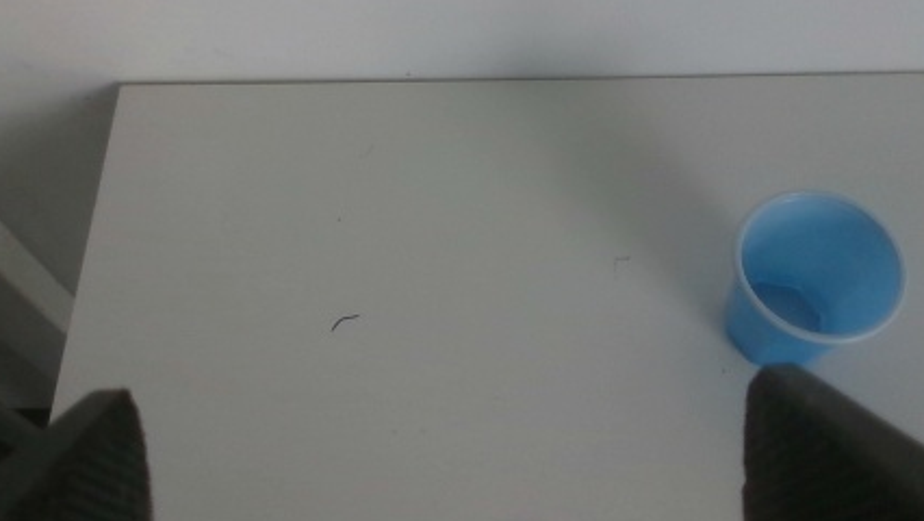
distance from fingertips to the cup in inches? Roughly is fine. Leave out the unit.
16
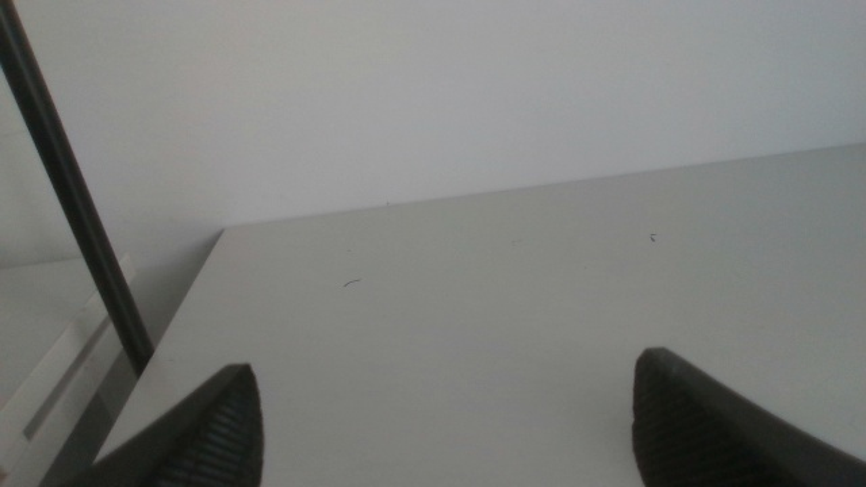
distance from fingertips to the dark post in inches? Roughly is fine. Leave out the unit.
15
